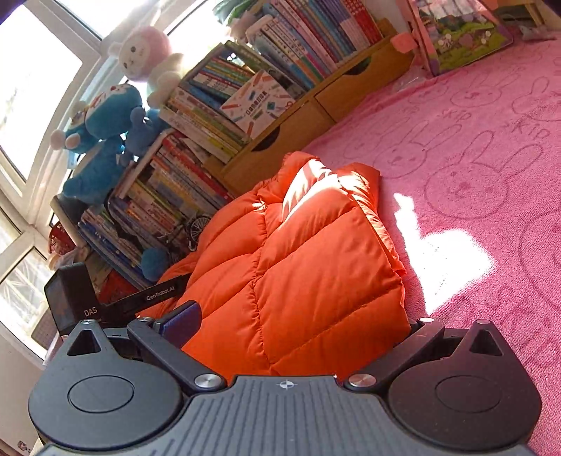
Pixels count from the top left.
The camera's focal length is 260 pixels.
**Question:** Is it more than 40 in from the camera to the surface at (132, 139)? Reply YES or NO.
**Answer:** NO

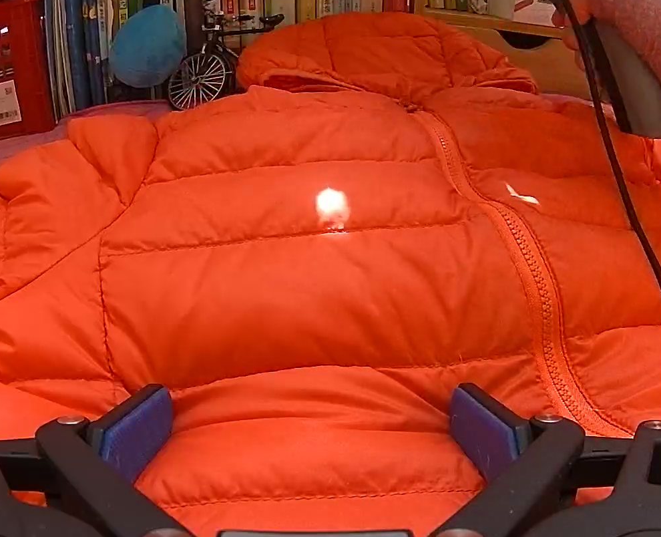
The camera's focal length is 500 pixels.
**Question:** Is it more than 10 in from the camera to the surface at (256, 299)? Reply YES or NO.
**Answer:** NO

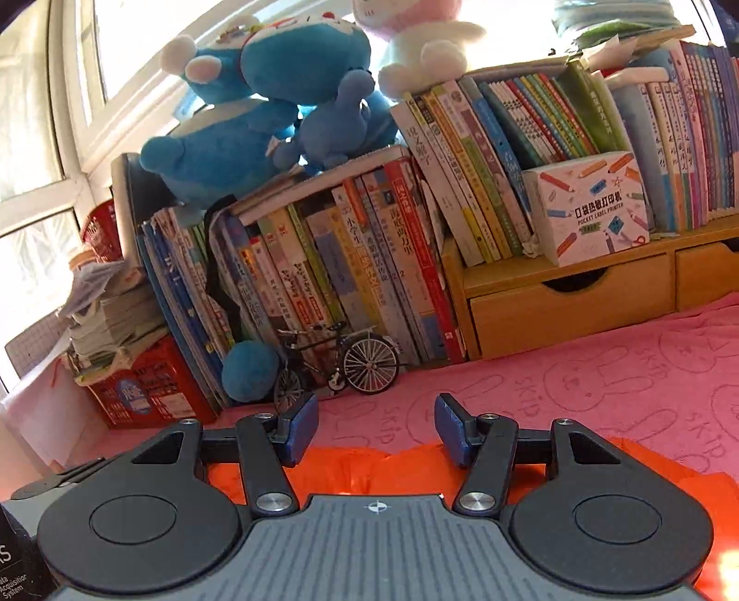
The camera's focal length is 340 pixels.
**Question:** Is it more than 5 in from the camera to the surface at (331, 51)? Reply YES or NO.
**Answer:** YES

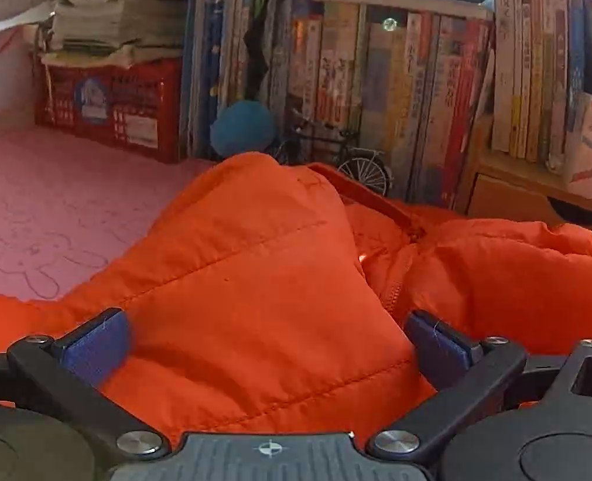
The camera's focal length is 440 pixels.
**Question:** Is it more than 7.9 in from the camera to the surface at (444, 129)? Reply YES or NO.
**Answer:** YES

